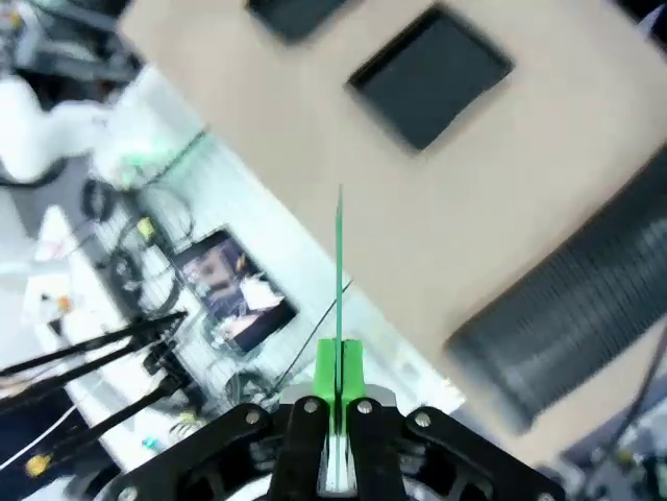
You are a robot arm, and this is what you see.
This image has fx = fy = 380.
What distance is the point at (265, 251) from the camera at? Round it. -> It's roughly 74 centimetres from the lens.
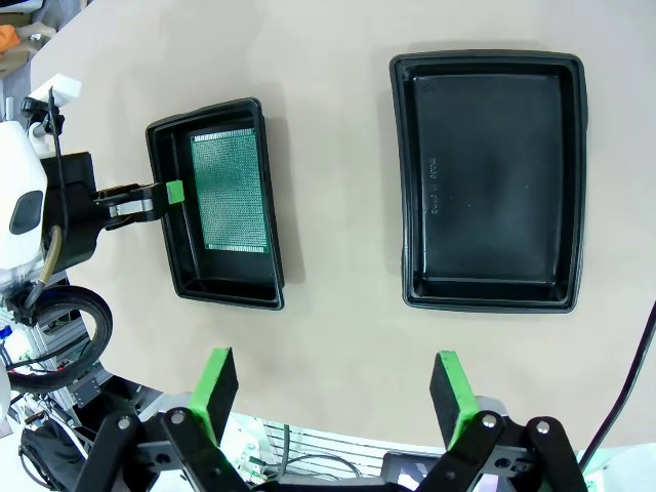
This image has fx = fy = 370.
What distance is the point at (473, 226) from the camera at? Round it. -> It's roughly 27 centimetres from the lens.
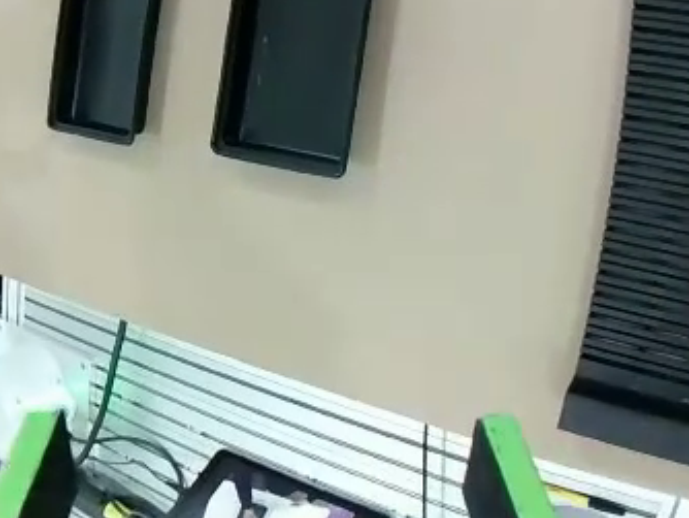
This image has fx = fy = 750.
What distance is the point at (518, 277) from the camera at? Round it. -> It's roughly 57 centimetres from the lens.
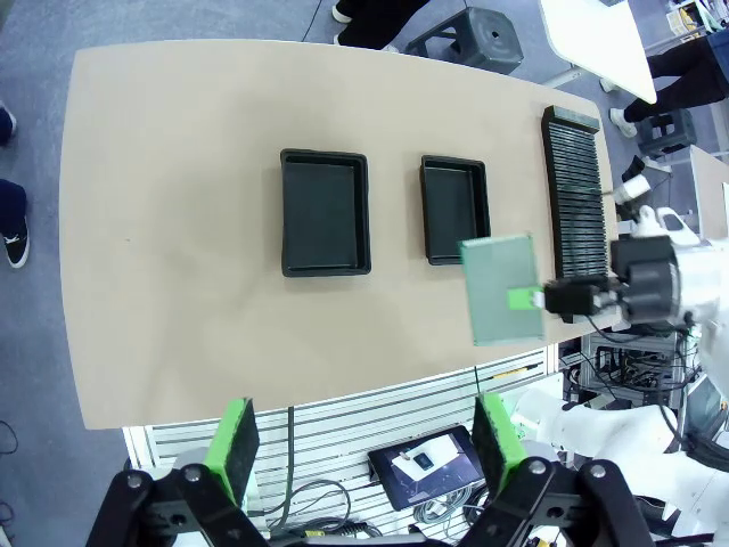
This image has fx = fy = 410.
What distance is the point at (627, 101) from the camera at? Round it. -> It's roughly 246 centimetres from the lens.
